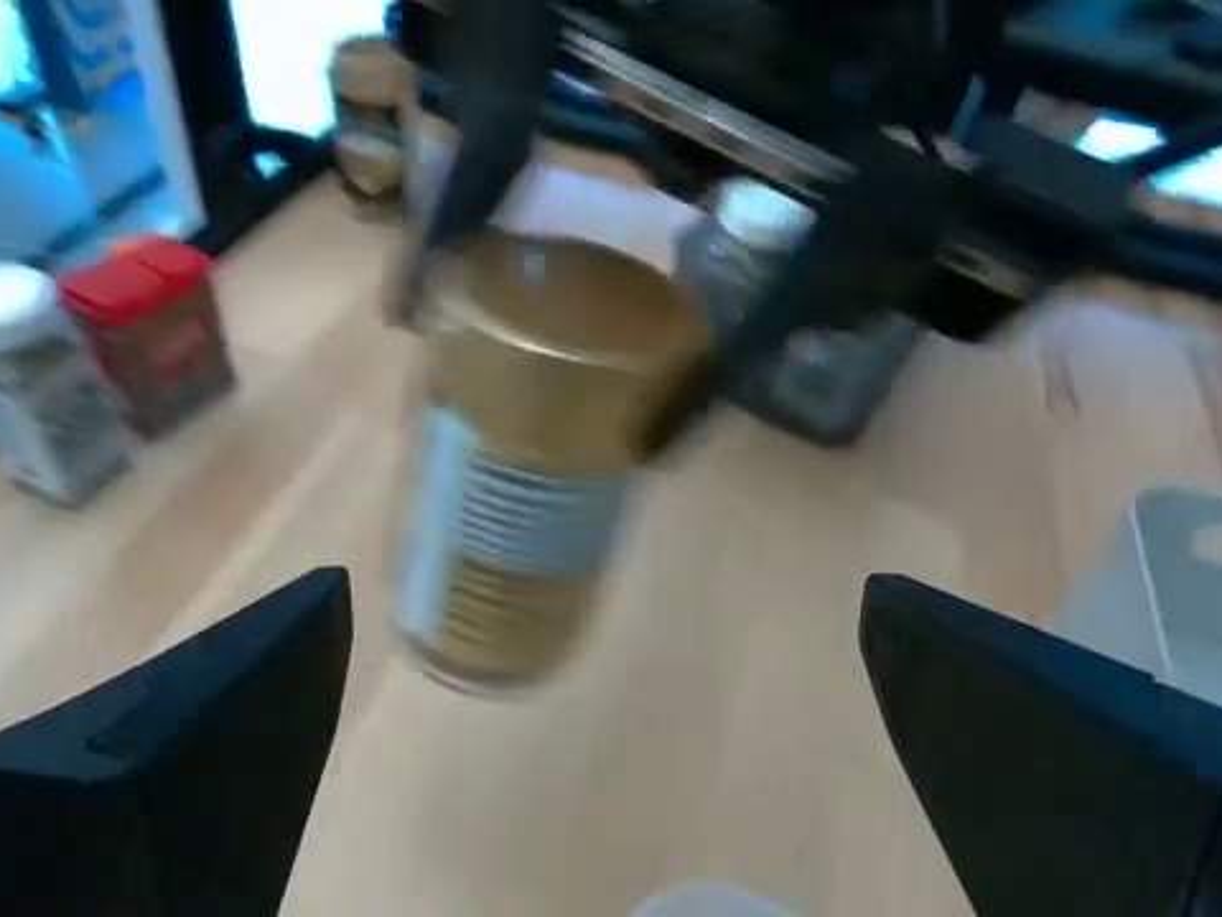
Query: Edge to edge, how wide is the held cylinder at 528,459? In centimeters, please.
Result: 4.8 centimeters
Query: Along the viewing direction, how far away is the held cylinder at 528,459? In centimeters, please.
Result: 16.6 centimeters
